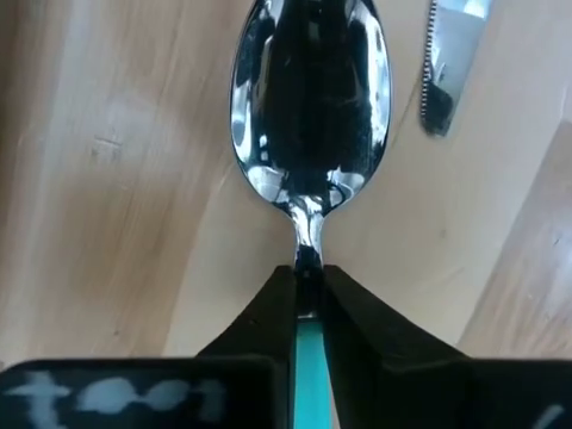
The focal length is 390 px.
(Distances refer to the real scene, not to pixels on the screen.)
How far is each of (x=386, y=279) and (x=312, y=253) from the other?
28mm

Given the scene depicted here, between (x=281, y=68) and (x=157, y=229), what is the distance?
56 millimetres

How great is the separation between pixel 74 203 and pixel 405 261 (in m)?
0.099

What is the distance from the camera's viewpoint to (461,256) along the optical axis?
0.121 meters

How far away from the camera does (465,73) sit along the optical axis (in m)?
0.108

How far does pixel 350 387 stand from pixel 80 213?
0.086 metres

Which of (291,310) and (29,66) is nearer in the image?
(291,310)

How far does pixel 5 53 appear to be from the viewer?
9.7 cm

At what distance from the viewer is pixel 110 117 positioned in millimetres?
103

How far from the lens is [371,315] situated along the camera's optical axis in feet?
0.245

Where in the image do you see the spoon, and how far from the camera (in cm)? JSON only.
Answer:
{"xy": [309, 101], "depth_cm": 9.8}

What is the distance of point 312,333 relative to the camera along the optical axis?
99 mm

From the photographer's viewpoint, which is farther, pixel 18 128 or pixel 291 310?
pixel 18 128

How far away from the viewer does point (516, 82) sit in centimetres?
11.0

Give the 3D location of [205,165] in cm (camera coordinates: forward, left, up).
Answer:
(10.8, 2.3, 1.4)

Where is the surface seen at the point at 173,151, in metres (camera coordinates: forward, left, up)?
(0.107, 0.031, 0.017)

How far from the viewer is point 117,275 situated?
11.3 cm
